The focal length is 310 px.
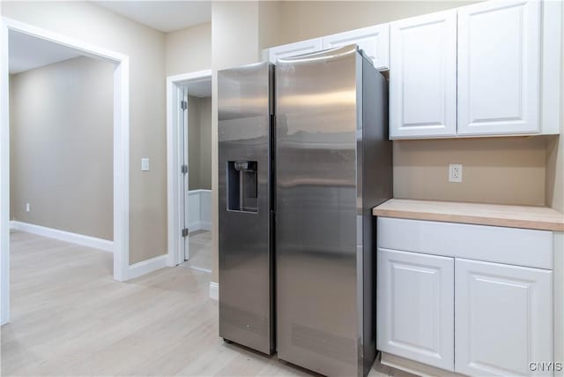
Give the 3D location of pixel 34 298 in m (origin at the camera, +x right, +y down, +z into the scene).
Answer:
(-2.15, 0.96, 2.69)

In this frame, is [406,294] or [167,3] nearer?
[406,294]

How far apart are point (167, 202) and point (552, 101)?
3430 mm

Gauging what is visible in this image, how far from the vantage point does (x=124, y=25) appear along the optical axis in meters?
3.09

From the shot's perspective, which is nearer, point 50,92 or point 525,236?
point 525,236

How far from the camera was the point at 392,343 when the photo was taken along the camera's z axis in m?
1.74

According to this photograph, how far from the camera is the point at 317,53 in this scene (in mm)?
1630

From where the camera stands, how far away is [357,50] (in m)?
1.53

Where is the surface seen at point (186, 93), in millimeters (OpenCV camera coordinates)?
(-1126, -1120, 3633)

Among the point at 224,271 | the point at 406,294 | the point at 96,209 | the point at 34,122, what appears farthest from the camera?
the point at 34,122

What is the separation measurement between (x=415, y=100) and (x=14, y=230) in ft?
21.1

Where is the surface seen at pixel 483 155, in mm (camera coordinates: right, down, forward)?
(1287, -208, 1972)

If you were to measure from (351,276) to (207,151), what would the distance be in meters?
5.10

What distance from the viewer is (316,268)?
1660 mm

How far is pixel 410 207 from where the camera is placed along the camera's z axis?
1.82 m

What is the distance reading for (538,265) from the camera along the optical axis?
1.40 metres

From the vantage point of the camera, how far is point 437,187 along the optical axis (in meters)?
2.11

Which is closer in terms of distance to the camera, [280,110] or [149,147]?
[280,110]

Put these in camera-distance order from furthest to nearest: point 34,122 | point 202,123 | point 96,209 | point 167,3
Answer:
1. point 202,123
2. point 34,122
3. point 96,209
4. point 167,3

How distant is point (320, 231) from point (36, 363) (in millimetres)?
1845

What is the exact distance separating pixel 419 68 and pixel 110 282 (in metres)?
3.28

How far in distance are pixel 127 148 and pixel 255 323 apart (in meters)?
2.24

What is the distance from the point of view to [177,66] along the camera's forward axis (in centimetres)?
344
